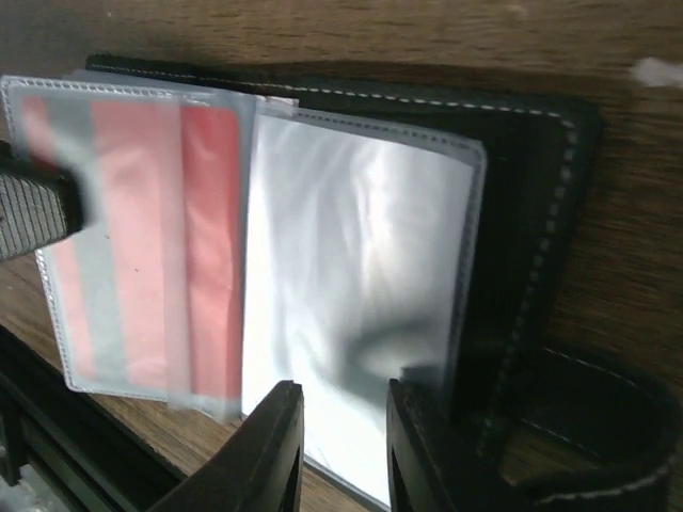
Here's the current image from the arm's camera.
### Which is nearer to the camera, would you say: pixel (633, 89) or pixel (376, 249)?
Pixel (633, 89) is the nearer one.

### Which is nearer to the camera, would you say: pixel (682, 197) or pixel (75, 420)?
Pixel (682, 197) is the nearer one.

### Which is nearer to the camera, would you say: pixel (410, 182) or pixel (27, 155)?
Pixel (410, 182) is the nearer one.

